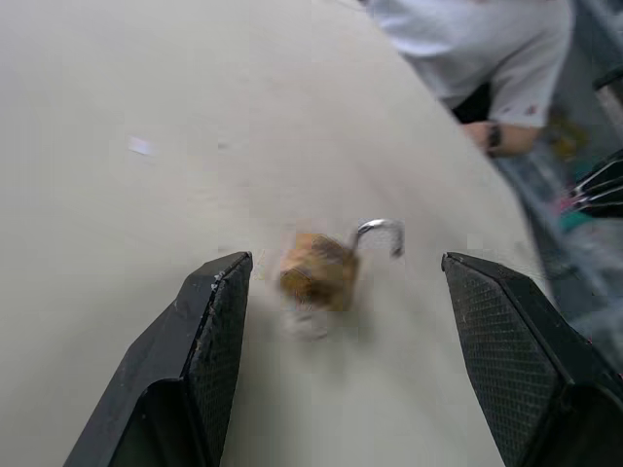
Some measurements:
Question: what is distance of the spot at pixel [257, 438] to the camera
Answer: 8.2 cm

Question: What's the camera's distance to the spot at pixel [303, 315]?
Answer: 11.1 cm

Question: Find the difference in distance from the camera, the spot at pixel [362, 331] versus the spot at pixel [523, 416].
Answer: 6.0 cm

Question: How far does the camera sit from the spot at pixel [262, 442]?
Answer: 8.3 cm

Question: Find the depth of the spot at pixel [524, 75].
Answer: 77.9 cm

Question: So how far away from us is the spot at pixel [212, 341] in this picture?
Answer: 6.8 cm

